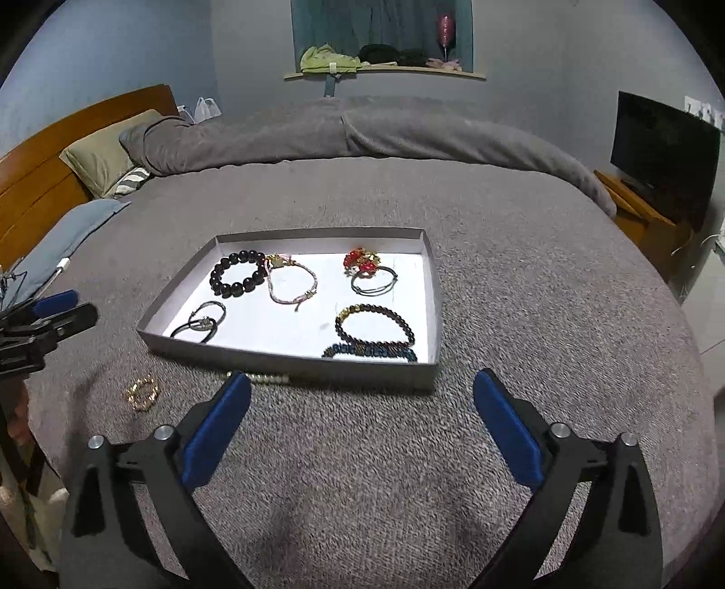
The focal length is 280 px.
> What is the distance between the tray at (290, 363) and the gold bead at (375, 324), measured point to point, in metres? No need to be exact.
0.09 m.
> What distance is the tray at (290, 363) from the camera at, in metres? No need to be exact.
0.20 m.
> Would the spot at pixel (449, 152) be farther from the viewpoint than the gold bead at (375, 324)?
Yes.
